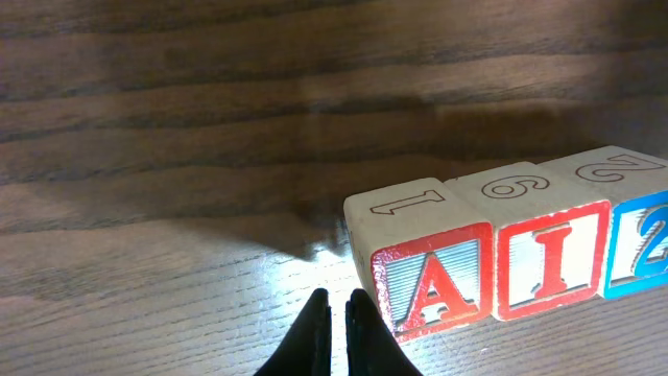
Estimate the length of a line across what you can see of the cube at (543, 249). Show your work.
Real size: about 4.1 cm
Opposite edges: (518, 163), (560, 305)
Size in pixels = sqrt((560 - 518)^2 + (305 - 163)^2) = 148 px
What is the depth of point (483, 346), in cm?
13.4
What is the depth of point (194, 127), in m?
0.088
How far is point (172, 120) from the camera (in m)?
0.086
